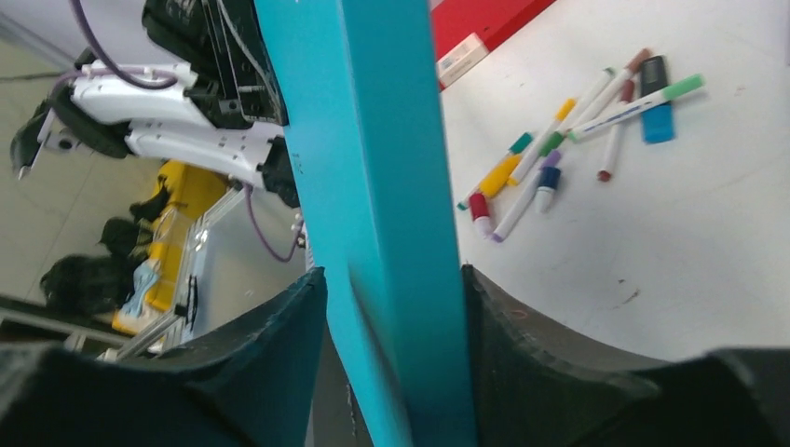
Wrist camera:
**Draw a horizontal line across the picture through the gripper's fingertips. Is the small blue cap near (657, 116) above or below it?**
above

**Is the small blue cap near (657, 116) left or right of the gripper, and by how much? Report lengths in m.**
right: 0.252

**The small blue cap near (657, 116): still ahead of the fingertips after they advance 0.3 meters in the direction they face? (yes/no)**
no

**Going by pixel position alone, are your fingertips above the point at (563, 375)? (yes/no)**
yes

